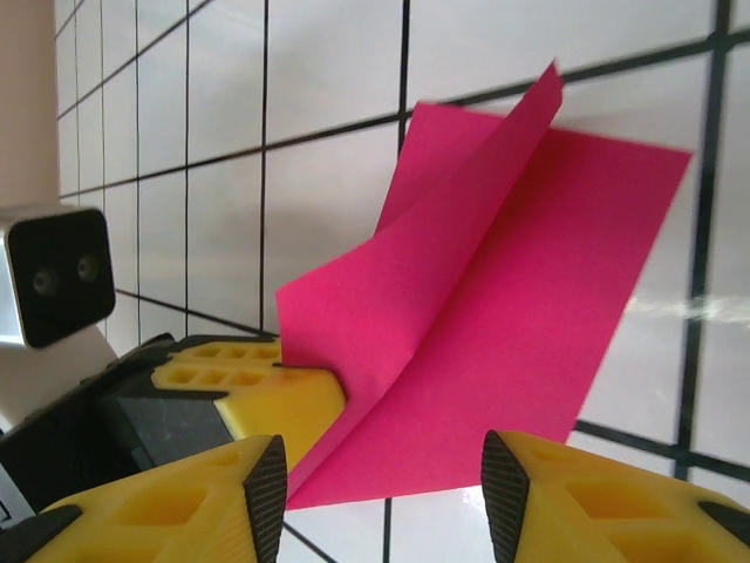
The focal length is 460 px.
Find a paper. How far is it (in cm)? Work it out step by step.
Pixel: (466, 323)
Edge pixels: (333, 503), (570, 132)
Size in the image = sqrt((570 - 333)**2 + (503 - 132)**2) = 440 px
Actual size ~ 16.0 cm
Depth = focal length * actual size / size in the image = 460 * 16.0 / 440 = 16.7 cm
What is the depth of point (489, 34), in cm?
15.0
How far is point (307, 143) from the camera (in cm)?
22.0
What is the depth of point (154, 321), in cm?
37.2
